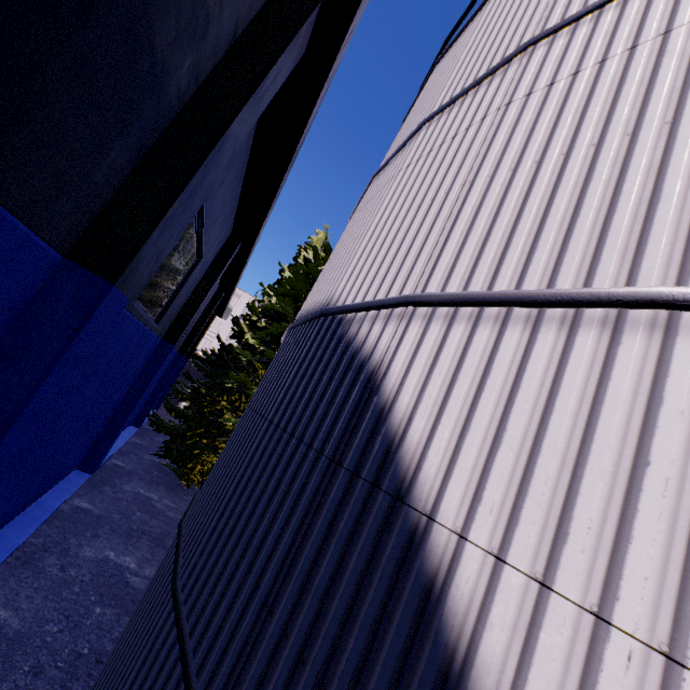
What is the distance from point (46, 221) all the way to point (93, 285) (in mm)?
784

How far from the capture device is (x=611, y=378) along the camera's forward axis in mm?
1562

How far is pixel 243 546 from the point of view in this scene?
2766 millimetres

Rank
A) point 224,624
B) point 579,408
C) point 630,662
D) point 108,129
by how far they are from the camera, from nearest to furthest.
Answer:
point 630,662 → point 579,408 → point 224,624 → point 108,129

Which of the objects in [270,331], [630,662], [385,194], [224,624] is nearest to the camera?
[630,662]

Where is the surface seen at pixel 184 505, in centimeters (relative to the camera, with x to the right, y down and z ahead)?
(-609, 609, 1313)

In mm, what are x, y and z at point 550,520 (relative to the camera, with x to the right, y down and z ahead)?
(865, 738, 1453)

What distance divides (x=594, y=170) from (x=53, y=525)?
1169 centimetres

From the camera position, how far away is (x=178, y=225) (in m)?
4.67

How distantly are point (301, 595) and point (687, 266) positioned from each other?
266 cm

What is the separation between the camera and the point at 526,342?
1.92 m

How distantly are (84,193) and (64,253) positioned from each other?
69 centimetres

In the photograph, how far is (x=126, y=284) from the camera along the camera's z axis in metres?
4.06

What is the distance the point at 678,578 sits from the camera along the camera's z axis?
1.17 metres

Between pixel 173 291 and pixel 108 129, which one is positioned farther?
pixel 173 291

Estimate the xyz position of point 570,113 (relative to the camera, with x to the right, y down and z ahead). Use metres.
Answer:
(1.71, -1.75, 2.61)

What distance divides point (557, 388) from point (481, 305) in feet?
2.44

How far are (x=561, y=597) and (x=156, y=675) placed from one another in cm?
320

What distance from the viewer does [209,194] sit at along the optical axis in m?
7.46

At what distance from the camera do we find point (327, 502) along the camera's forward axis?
2.28 meters

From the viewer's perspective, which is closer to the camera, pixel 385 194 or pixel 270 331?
pixel 385 194

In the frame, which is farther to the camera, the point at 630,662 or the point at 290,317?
the point at 290,317

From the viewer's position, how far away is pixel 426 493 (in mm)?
1868
